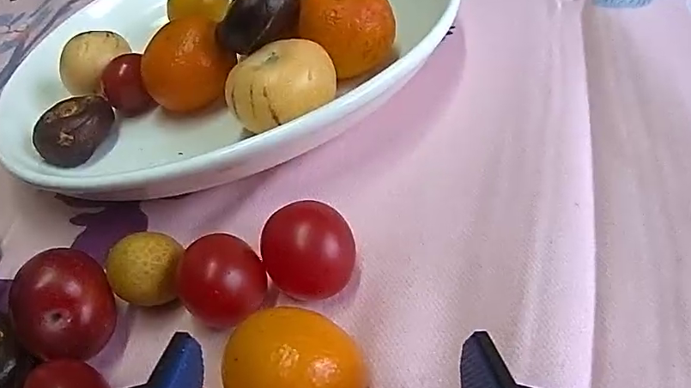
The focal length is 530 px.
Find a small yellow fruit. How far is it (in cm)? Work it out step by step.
Location: (142, 264)
Endpoints: (136, 305), (148, 232)
Size in pixels = sqrt((148 - 136)^2 + (305 - 232)^2) = 74 px
True size ≈ 2.4 cm
Distance from the camera = focal length * true size / size in pixels = 530 * 2.4 / 74 = 17.2 cm
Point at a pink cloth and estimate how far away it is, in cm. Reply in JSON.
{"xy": [657, 167], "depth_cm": 16.6}
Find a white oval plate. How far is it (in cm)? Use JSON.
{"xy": [147, 175], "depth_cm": 16.9}
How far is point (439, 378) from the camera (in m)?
0.138
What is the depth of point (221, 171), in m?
0.176
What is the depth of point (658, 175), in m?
0.163
